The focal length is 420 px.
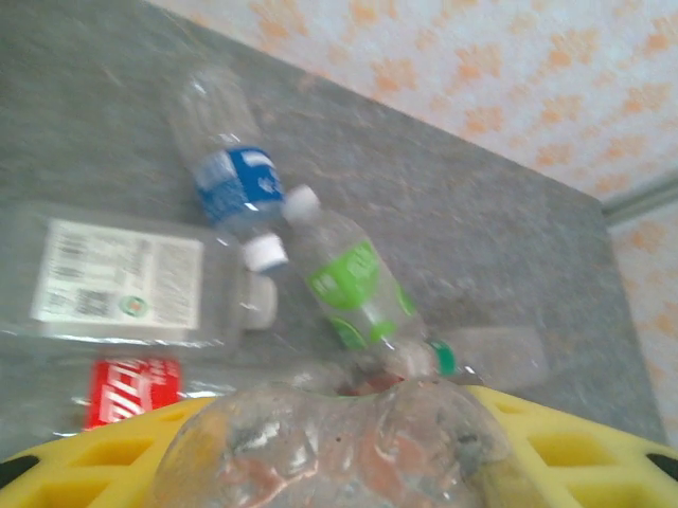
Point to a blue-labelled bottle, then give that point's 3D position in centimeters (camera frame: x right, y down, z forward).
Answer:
[235,182], at (-7.0, -5.2, 29.9)

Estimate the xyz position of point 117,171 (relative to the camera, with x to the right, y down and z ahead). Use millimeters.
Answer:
(-168, -64, 320)

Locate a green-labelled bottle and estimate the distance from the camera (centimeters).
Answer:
[355, 277], 32.4 centimeters

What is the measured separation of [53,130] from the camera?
30.8cm

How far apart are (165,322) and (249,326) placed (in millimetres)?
60

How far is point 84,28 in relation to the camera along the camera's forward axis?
34.9 centimetres

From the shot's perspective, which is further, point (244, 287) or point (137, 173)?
point (137, 173)

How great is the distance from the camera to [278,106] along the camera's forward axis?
0.424 meters

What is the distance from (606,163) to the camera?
61.6 cm

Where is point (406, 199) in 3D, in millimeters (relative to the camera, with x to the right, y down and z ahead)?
(81, -62, 469)

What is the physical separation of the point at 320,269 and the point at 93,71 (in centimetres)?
24.8

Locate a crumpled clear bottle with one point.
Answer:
(334, 439)

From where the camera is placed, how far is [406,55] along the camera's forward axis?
45.3cm

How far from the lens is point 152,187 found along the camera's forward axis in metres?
0.330

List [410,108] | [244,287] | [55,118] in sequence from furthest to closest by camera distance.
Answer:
[410,108]
[55,118]
[244,287]

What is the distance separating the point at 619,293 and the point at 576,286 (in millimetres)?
108

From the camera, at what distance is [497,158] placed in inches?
23.33

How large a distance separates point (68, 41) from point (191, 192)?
0.158 meters

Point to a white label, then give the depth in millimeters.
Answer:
(117, 273), 248 millimeters

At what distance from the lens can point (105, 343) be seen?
0.235 m

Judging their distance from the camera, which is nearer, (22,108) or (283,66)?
(22,108)
